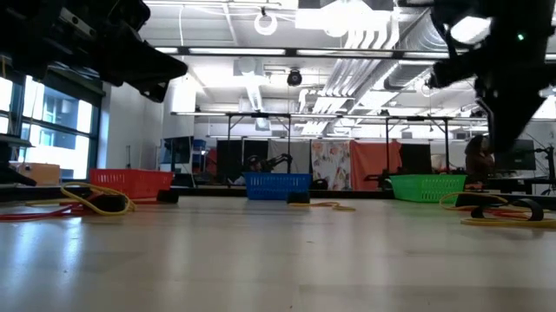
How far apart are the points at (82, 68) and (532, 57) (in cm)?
51.0
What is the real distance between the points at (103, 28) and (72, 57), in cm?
5.5
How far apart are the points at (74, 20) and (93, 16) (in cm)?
5.4
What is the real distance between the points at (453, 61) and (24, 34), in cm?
50.0
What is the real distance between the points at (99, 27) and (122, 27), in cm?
2.3
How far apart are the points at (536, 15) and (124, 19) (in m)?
0.466
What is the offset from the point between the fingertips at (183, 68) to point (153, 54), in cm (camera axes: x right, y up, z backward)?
-3.1, 1.3, 0.7
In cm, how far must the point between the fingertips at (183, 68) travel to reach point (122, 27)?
7.3
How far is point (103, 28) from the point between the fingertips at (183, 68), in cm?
8.8
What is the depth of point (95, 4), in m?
0.318
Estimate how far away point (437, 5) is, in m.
0.324
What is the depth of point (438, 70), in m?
0.353
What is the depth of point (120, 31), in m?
0.301
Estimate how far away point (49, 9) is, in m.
0.241
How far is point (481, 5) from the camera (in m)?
0.298
